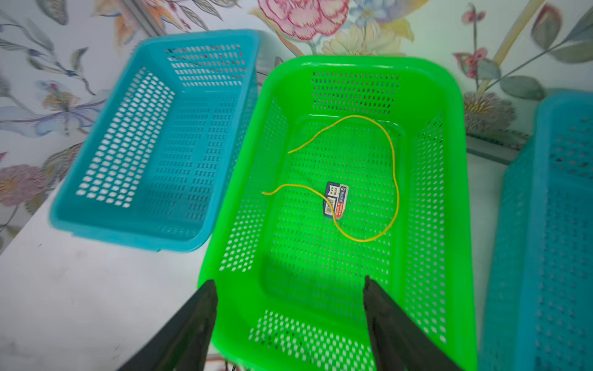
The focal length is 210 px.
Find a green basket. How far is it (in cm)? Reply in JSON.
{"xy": [353, 61], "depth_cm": 30.4}
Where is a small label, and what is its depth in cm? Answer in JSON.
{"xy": [336, 201], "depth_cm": 32.1}
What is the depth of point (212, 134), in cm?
41.9
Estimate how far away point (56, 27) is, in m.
0.414
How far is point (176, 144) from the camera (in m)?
0.430
